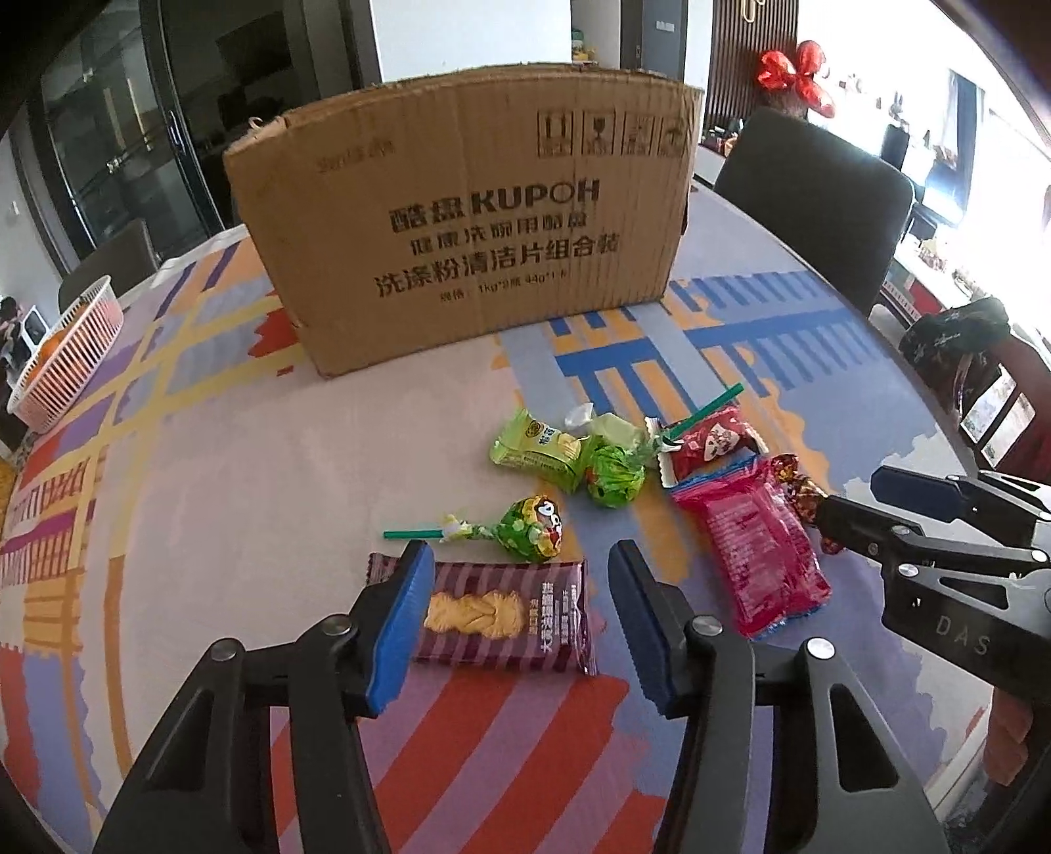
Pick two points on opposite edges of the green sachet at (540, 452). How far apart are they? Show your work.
Actual span ≈ 2.2 cm
Edges: (532, 471), (553, 427)
Apparent span = sqrt((553 - 532)^2 + (471 - 427)^2) = 49 px
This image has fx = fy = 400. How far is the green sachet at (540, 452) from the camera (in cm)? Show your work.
Distance from the camera = focal length * actual span / apparent span = 400 * 2.2 / 49 = 18.0 cm
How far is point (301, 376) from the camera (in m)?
0.231
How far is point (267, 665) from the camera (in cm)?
6.3
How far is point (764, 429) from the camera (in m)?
0.192
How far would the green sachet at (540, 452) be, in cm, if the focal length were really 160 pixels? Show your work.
Distance from the camera = focal length * actual span / apparent span = 160 * 2.2 / 49 = 7.2 cm
